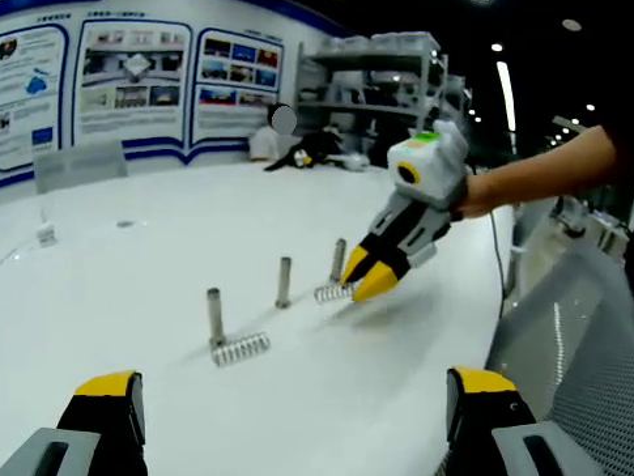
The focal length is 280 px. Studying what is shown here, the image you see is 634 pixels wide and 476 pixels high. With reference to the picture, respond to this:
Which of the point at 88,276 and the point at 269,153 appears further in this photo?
the point at 269,153

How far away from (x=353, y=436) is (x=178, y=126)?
2.412 meters

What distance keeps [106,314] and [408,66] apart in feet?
9.553

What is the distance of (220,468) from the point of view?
4.84 inches

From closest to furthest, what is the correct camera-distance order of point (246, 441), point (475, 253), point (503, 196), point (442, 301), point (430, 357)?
1. point (246, 441)
2. point (430, 357)
3. point (503, 196)
4. point (442, 301)
5. point (475, 253)

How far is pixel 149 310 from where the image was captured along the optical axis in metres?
0.253

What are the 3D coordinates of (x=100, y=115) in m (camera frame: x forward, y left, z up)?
(1.425, 1.566, 0.927)

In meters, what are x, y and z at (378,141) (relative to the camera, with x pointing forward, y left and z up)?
(2.322, -0.556, 0.850)

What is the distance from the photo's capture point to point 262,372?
211 millimetres

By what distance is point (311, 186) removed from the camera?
933 millimetres

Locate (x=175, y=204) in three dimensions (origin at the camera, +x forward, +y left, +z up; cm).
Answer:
(60.0, 33.6, 8.2)

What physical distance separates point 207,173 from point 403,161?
0.909m

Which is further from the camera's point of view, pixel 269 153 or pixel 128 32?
pixel 269 153

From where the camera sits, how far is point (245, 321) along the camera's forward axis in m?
0.269

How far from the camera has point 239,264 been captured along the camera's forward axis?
1.235ft

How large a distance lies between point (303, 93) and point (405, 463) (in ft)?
10.258

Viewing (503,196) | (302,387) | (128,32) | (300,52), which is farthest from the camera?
(300,52)

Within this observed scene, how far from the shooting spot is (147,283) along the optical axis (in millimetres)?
298

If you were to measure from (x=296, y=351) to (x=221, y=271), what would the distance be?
168 mm

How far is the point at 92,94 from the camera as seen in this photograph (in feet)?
4.287

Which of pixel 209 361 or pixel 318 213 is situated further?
pixel 318 213

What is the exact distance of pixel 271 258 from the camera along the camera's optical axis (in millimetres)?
408

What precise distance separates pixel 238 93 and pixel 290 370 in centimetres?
261.3
